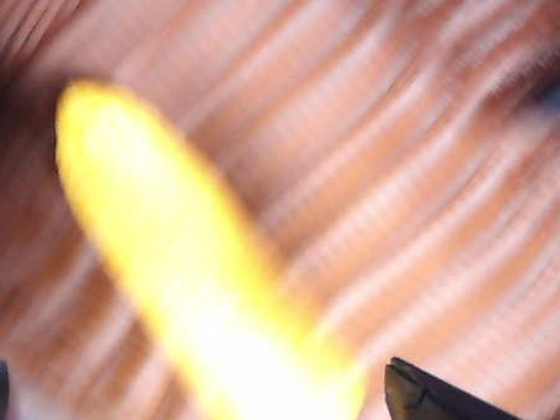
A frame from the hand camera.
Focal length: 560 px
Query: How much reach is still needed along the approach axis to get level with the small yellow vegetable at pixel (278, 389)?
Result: Approx. 3.5 inches.
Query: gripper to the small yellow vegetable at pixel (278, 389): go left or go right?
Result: Right.
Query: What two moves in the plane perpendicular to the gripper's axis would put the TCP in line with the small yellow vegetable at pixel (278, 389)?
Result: Right by 1.3 inches, down by 2.3 inches.
